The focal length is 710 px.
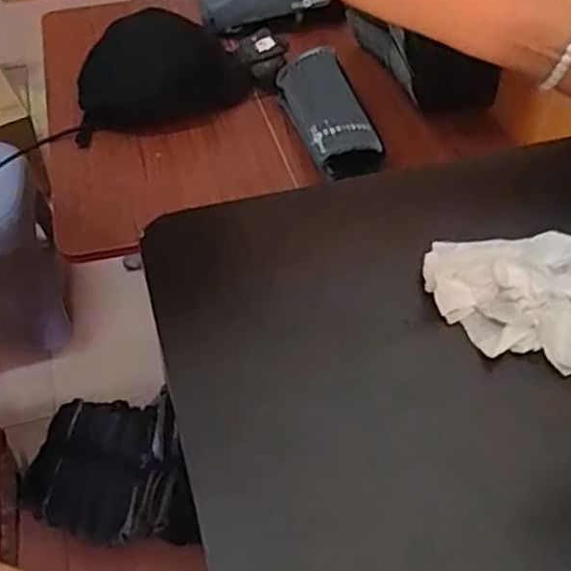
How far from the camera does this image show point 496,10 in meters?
0.479

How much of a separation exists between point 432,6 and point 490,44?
5.0 cm

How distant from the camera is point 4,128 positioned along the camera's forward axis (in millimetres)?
1547

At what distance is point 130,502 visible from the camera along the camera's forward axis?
1.120 metres

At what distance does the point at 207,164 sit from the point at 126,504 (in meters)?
0.565

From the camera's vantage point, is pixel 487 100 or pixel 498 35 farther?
pixel 487 100

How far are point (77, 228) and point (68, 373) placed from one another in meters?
0.486

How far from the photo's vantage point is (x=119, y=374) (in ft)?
4.266

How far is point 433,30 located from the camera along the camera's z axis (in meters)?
0.513

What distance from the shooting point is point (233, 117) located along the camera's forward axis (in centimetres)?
94.2

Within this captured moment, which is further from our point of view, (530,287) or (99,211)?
(99,211)

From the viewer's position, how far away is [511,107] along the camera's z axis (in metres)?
0.977

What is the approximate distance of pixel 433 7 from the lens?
496mm

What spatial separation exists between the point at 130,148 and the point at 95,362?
1.789 ft

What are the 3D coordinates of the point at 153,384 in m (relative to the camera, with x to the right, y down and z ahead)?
(-0.244, 0.179, 1.290)

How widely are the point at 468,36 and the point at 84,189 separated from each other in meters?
0.562

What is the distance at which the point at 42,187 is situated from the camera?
1.517 m

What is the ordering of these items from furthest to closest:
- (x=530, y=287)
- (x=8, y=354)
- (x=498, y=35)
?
(x=8, y=354)
(x=498, y=35)
(x=530, y=287)

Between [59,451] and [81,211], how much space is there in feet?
1.548

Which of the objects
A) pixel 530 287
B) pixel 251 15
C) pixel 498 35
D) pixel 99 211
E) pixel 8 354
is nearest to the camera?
pixel 530 287

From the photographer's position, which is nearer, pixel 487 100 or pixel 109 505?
pixel 487 100

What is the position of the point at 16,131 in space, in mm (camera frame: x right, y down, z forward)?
(-613, -350, 1542)

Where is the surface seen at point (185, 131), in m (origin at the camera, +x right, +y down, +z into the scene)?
(-0.135, -0.207, 0.929)
